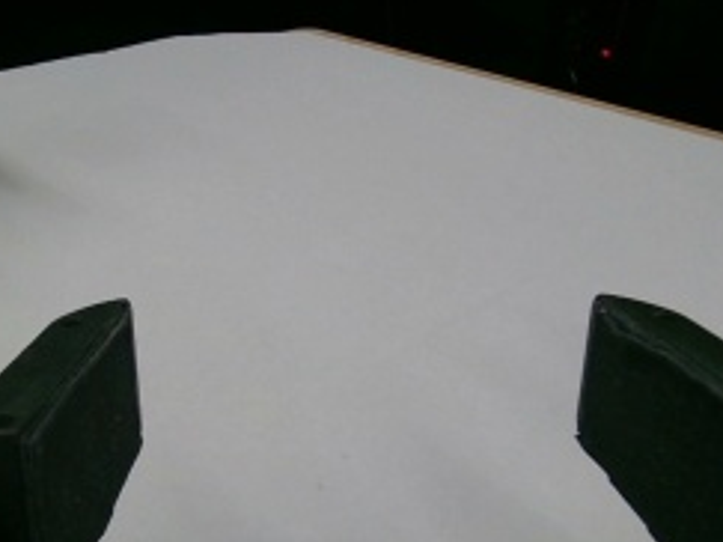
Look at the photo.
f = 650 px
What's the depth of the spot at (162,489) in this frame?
17.6 cm

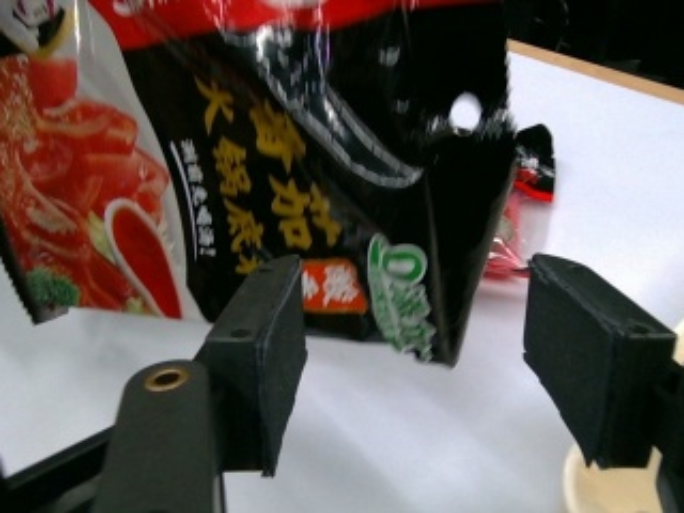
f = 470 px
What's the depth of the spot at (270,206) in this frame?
15.9 cm

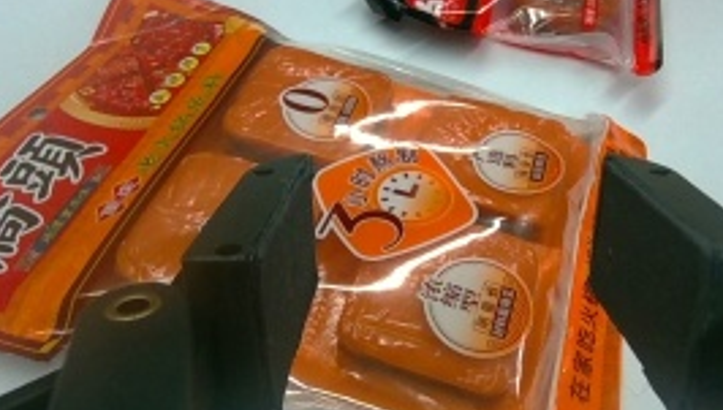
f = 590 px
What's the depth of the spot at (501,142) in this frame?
23.4 cm

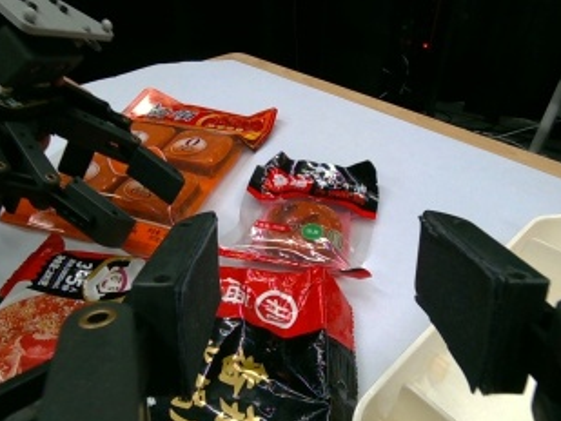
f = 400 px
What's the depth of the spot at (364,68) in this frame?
164.2 cm

